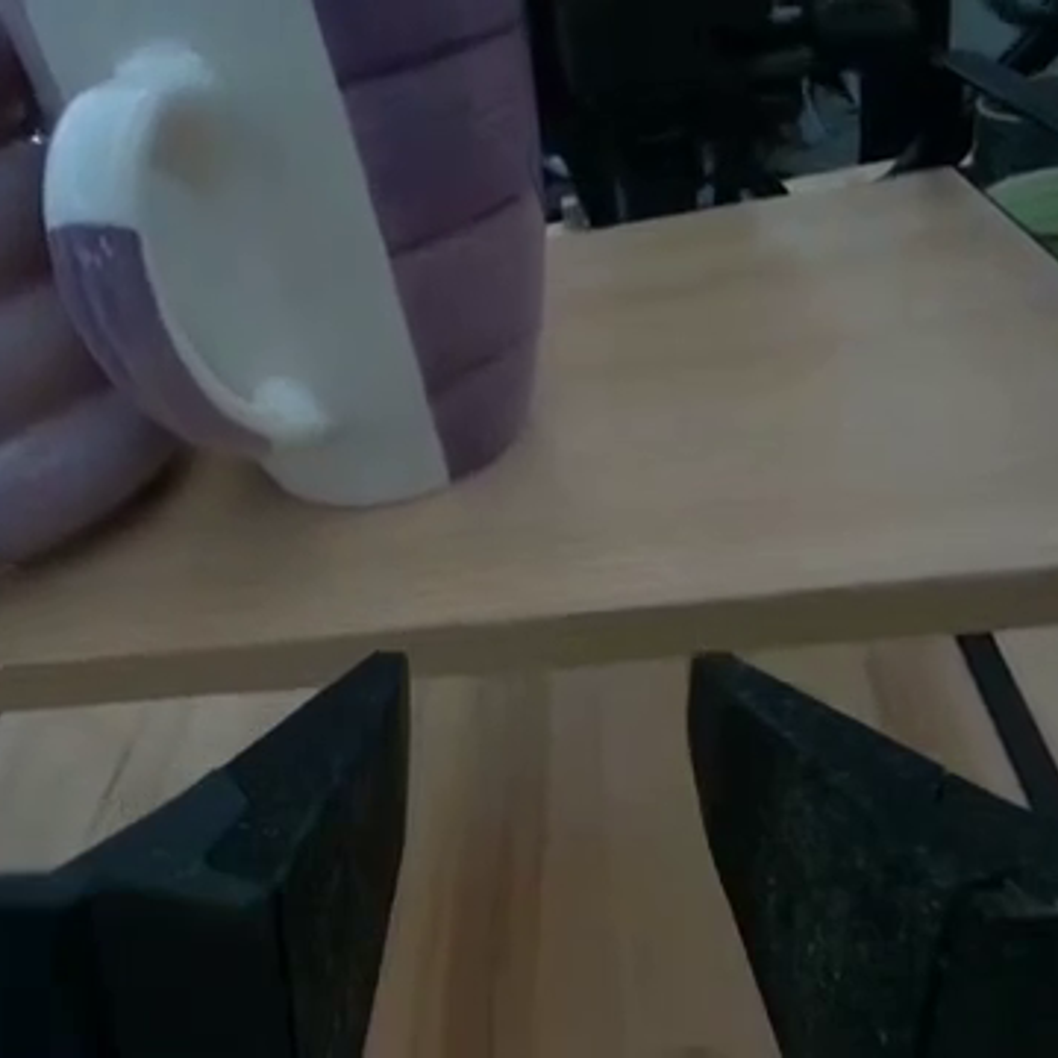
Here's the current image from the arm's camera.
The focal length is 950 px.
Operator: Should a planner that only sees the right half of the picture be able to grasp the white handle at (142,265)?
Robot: no
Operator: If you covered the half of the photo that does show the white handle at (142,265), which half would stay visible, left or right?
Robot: right
